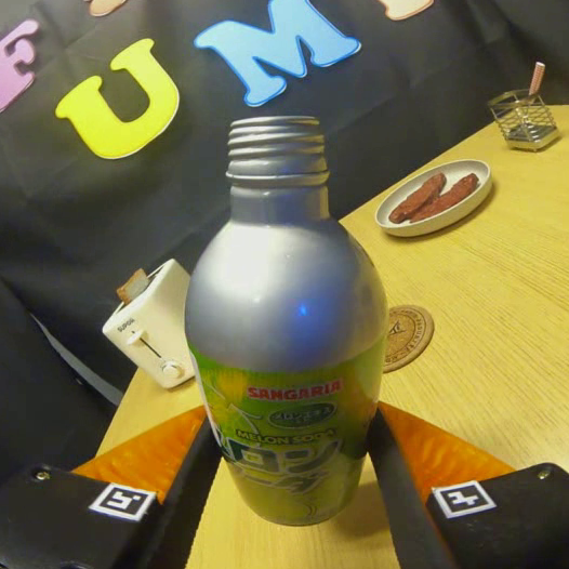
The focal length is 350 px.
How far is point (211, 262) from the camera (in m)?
0.09
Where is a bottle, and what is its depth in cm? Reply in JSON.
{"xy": [286, 321], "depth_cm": 8.3}
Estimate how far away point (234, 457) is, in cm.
10.9
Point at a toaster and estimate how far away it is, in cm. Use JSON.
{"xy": [153, 325], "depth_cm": 43.5}
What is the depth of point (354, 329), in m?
0.09
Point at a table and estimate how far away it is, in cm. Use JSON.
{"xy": [545, 428], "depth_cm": 15.8}
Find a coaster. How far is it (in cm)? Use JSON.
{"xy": [408, 336], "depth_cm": 31.2}
